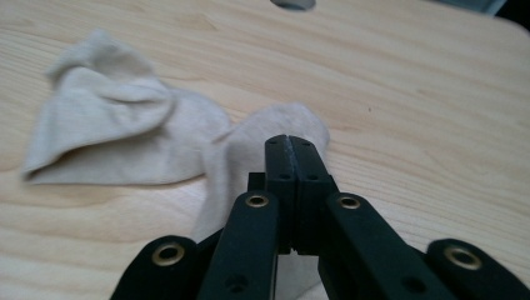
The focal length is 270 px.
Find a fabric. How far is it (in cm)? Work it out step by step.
Position in the image: (125, 130)
Edge pixels: (52, 98), (190, 177)
Apparent span = sqrt((190 - 52)^2 + (177 - 98)^2) = 159 px
Actual span: about 8.0 cm
Distance = focal length * actual span / apparent span = 270 * 8.0 / 159 = 13.6 cm
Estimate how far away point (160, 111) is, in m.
0.144
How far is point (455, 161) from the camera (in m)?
0.175
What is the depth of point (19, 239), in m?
0.120
